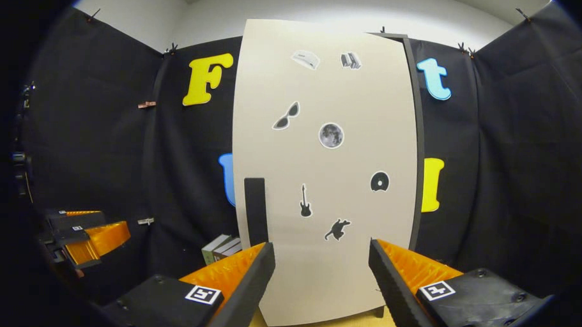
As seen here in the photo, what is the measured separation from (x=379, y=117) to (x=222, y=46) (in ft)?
2.861

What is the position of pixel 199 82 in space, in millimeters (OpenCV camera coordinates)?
(-431, -409, 800)

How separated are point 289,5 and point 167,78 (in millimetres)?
810

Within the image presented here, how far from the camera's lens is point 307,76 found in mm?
322

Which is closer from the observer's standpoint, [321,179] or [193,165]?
[321,179]

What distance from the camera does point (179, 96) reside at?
31.58 inches

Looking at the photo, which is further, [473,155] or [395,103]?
[473,155]

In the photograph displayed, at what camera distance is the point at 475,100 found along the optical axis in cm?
69.8

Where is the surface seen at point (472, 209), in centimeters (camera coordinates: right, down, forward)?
(95.2, 30.5, 74.4)

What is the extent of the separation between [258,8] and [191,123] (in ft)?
2.682

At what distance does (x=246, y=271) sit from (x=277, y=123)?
0.261 metres

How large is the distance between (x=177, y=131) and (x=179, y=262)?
73.9 centimetres

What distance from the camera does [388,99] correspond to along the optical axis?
0.332 metres

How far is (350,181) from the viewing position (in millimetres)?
336

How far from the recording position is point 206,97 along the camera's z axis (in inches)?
31.71

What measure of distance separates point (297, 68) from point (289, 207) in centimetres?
27.1

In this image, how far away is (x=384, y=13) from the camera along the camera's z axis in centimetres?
78.1

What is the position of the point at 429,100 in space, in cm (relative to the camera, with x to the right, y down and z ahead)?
(64.3, -33.0, 75.0)

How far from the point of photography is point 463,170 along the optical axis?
74.7 cm

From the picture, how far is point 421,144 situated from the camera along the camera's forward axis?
337 mm

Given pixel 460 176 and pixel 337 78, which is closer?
pixel 337 78
